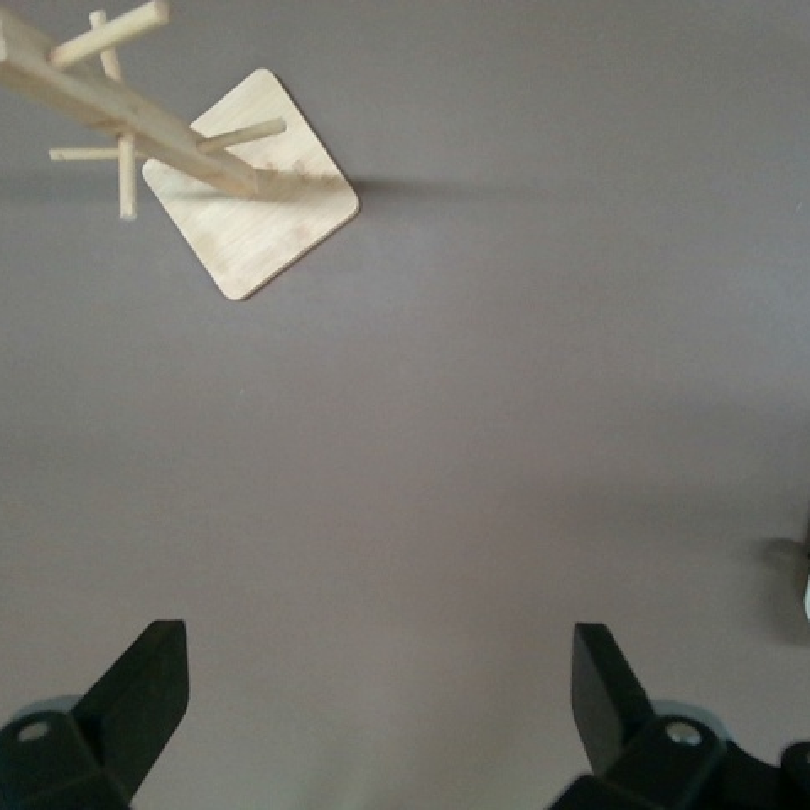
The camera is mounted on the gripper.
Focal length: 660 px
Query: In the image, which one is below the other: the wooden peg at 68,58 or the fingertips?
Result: The fingertips
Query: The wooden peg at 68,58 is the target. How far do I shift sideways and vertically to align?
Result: Left by 16.5 centimeters, up by 22.3 centimeters
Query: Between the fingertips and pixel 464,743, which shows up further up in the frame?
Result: The fingertips
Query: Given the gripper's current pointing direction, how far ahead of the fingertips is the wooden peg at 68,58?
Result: 17.8 centimeters
